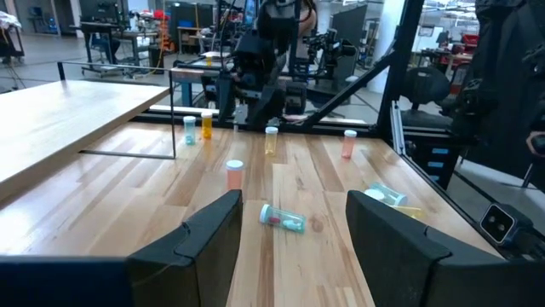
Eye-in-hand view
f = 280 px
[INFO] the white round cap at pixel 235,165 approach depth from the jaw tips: 0.31 m
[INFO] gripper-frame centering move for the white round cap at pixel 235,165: left by 0.07 m, down by 0.11 m
